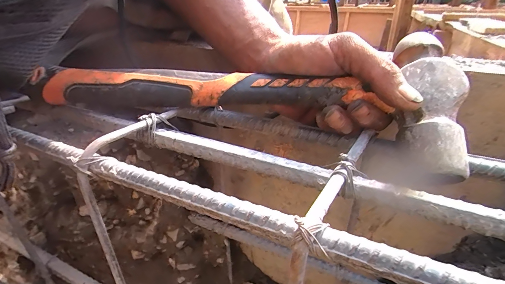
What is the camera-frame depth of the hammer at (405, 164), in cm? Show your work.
Opposite edges: (46, 101), (466, 74)
Physical size across the view ~ 34.1 cm
Apparent size = sqrt((466 - 46)**2 + (101 - 74)**2) = 421 px
Focal length ~ 260 px
Distance = focal length * physical size / apparent size = 260 * 34.1 / 421 = 21.1 cm
